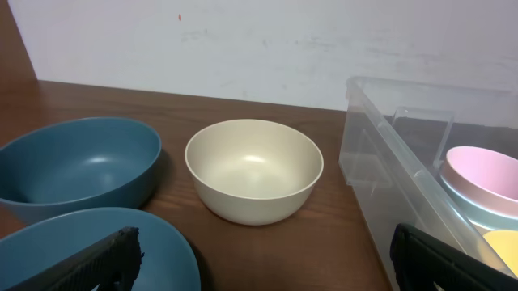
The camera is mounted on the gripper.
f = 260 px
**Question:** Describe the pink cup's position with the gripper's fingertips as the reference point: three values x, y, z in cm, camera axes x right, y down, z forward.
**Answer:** (20.6, -0.9, 14.9)

